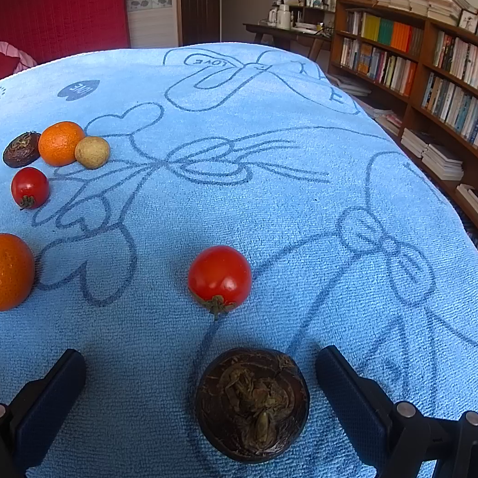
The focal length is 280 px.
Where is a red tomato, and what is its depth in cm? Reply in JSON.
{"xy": [219, 277], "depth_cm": 10.9}
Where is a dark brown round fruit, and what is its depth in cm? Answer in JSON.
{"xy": [20, 152], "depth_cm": 19.2}
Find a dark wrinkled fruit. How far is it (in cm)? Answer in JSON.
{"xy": [252, 397], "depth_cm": 7.8}
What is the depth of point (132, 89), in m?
0.281
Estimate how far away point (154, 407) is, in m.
0.098
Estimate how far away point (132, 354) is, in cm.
11.0
